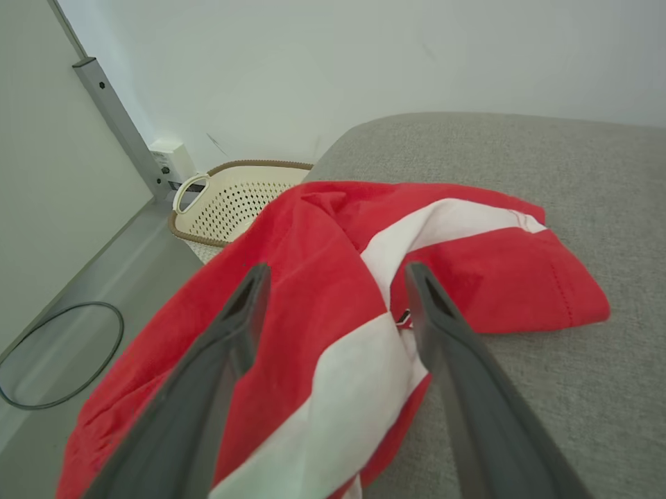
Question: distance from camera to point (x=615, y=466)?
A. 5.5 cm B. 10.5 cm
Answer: B. 10.5 cm

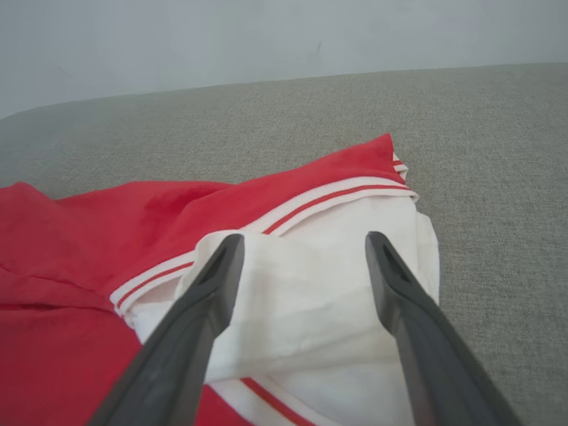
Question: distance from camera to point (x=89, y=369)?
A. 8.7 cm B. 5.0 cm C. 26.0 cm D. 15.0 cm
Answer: D. 15.0 cm

